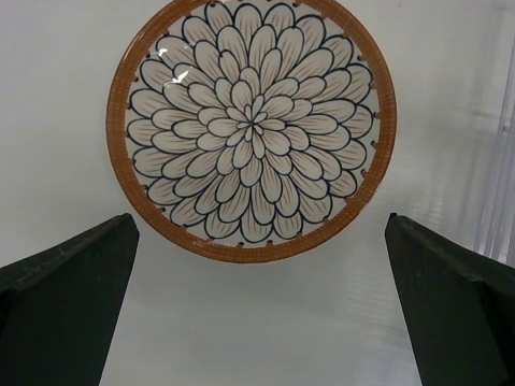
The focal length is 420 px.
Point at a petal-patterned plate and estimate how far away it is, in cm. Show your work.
Pixel: (251, 109)
Opposite edges: (108, 119), (395, 119)
Apparent size = 395 - 108 = 287 px
Real size ≈ 20.4 cm
Depth = focal length * real size / apparent size = 420 * 20.4 / 287 = 29.9 cm
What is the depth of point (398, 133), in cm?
31.6
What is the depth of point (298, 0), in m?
0.30
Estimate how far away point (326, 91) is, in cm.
31.6
